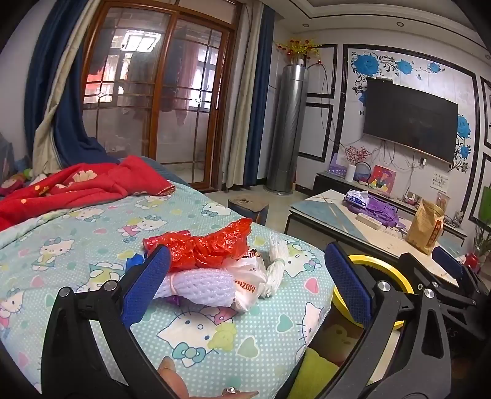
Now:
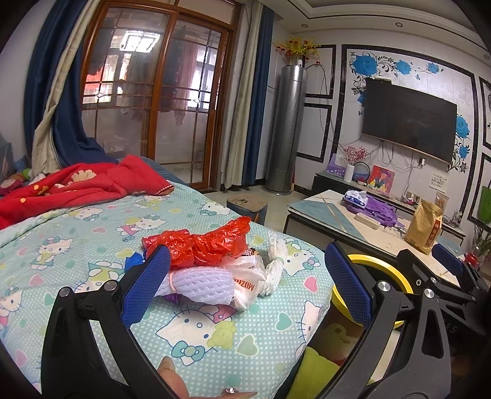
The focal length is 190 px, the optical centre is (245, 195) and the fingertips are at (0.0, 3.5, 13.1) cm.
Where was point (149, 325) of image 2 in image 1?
[150, 326]
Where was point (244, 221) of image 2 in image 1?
[245, 223]
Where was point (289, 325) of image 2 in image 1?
[290, 327]
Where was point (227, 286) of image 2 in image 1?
[228, 288]
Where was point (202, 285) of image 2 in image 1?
[202, 287]
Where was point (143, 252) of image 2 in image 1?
[144, 253]
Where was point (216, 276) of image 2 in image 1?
[217, 278]
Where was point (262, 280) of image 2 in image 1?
[263, 282]
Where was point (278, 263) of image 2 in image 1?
[279, 264]
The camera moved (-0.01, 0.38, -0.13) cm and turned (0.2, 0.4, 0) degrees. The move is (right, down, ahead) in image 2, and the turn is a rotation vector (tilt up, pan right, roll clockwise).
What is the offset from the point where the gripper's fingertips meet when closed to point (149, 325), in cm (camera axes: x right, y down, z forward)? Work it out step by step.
Match in image 1: (150, 326)
Lens distortion: too large to triangulate
Estimated depth ≈ 17.8 cm
Right of the camera ≈ -12.3 cm
Down from the camera ≈ 16.7 cm
From the fingertips = (right, down, depth) - fingertips = (-12.3, 16.7, 17.8) - (0.0, 3.5, 13.1) = (-12.3, 13.2, 4.7) cm
Would the fingertips close on that exact spot? no
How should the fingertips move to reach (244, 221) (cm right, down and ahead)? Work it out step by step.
Match in image 1: (245, 223)
Lens distortion: small
Corrected for the turn = (245, 223) rotated by (-0.2, -0.4, 0) degrees = (244, 224)
Disparity in y = 224 - 221 = 3 px, too small to triangulate
Estimated depth ≈ 25.5 cm
Right of the camera = (x - centre x) × depth / focal length = (244 - 245) × 25.5 / 190 = -0.1 cm
Down from the camera = (y - centre y) × depth / focal length = (221 - 195) × 25.5 / 190 = 3.5 cm
From the fingertips = (right, down, depth) - fingertips = (-0.1, 3.5, 25.5) - (0.0, 3.5, 13.1) = (-0.1, 0.0, 12.4) cm
Would the fingertips close on that exact spot? no
